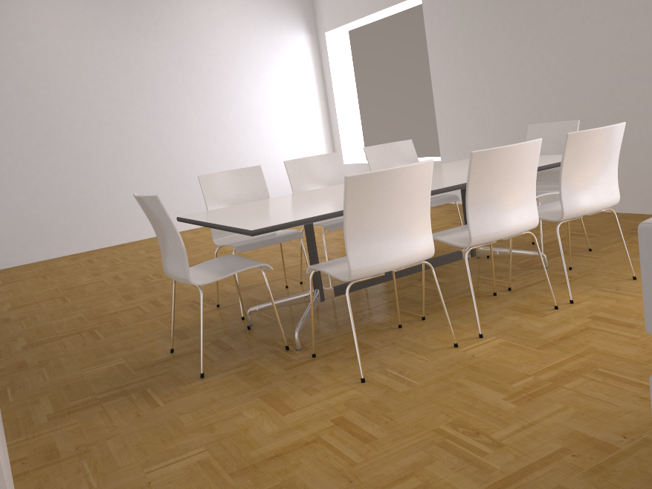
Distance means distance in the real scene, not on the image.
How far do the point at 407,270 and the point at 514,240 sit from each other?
1534 mm

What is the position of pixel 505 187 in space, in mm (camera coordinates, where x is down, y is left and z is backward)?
(-284, -899, -3261)

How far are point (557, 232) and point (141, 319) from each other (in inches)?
112

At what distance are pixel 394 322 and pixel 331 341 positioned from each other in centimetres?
39

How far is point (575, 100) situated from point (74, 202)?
5.98 metres

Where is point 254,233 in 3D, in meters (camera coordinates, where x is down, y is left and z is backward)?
(-0.05, 0.33, -3.05)

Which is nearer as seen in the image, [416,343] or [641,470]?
[641,470]

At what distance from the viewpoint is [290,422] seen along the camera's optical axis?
2.68 metres

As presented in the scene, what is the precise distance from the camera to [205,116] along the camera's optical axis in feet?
29.6

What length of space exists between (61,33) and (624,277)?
7.09 metres

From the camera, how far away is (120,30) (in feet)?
27.6

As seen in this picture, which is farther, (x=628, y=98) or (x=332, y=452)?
(x=628, y=98)

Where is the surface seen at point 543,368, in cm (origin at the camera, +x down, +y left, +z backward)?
(53, -93, -281)

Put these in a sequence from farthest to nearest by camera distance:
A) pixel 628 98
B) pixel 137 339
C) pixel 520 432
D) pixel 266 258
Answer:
pixel 266 258
pixel 628 98
pixel 137 339
pixel 520 432

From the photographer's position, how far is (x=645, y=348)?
2.84m

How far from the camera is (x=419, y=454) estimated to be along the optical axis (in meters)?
2.27

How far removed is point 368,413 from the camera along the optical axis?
8.68 ft

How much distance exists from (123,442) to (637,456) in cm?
193

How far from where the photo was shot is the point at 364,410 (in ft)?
8.78

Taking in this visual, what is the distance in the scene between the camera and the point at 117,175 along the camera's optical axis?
28.0 ft

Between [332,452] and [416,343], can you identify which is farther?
[416,343]

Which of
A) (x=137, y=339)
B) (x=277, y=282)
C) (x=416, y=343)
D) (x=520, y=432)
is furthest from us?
(x=277, y=282)

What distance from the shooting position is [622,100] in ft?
18.1
